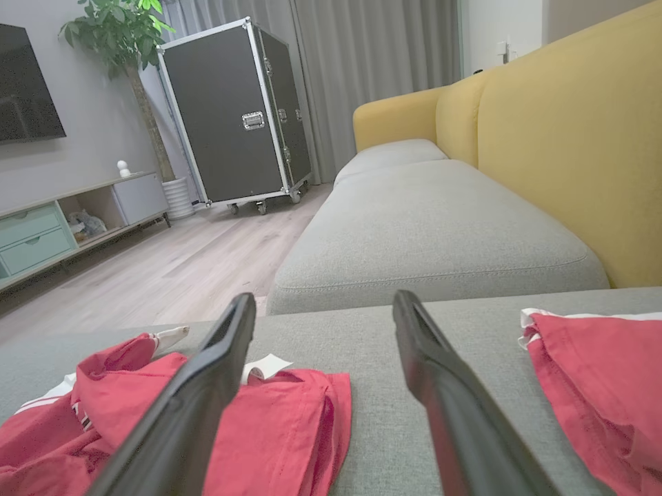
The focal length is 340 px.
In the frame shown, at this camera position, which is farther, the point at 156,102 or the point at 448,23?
the point at 156,102

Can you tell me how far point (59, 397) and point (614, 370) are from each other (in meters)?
0.412

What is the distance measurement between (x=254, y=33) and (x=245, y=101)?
418 mm

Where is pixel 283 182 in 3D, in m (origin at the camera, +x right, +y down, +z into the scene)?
(-0.364, -0.487, 2.600)

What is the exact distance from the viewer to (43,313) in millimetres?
1586

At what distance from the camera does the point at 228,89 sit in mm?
2430

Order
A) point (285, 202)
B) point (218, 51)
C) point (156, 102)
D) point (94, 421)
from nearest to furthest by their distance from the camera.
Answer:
point (94, 421), point (218, 51), point (285, 202), point (156, 102)

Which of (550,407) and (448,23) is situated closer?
(550,407)

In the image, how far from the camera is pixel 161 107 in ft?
11.329

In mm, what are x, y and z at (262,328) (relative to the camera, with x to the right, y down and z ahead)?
(-81, 96, 392)

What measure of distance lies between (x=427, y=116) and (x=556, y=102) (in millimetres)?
1931

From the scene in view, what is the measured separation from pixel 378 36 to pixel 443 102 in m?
1.472

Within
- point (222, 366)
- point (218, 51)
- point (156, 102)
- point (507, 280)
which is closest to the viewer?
point (222, 366)

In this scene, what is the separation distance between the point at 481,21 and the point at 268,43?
144.6cm

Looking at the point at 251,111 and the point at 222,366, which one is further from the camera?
the point at 251,111

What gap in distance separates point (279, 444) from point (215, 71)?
2692 mm

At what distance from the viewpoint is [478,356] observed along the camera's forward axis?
0.280 metres

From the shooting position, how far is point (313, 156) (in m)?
3.560

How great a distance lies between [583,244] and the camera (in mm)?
557

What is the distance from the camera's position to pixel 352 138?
11.380 feet

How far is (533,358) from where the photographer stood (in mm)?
234

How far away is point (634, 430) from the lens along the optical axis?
150mm

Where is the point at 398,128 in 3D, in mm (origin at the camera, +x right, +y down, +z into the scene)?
(496, -876, 2597)
